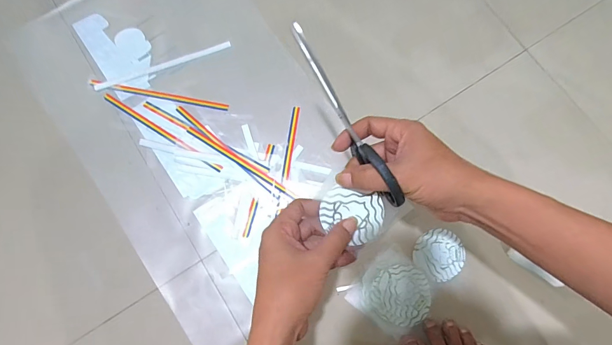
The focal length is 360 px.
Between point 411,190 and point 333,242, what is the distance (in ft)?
0.30

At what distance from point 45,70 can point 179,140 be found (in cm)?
25.7

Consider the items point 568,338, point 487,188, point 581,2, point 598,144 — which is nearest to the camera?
point 487,188

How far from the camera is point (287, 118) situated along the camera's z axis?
1.788 ft

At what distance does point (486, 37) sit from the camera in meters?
0.57

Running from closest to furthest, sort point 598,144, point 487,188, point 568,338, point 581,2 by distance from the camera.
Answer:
1. point 487,188
2. point 568,338
3. point 598,144
4. point 581,2

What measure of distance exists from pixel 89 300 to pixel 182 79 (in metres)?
0.35

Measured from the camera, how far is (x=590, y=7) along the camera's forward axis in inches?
22.86

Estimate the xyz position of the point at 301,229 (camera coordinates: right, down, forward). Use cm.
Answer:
(-0.5, 6.2, 38.6)

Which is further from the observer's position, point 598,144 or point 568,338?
point 598,144

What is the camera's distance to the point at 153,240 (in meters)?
0.51

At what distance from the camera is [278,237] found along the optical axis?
1.136 ft

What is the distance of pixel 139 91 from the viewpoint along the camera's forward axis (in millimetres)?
557

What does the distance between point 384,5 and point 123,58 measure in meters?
0.43

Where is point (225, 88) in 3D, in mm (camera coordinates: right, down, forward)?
(-125, -131, 556)

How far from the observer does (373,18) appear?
1.915 feet

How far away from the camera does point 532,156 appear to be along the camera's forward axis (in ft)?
1.72

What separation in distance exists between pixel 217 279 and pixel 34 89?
0.43m

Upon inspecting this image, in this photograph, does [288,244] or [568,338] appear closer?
[288,244]

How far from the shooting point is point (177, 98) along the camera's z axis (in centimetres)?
55.4

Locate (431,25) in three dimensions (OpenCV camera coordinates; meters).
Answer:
(0.203, -0.238, 0.578)

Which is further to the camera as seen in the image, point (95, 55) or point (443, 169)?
point (95, 55)

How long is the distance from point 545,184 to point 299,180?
1.173 ft
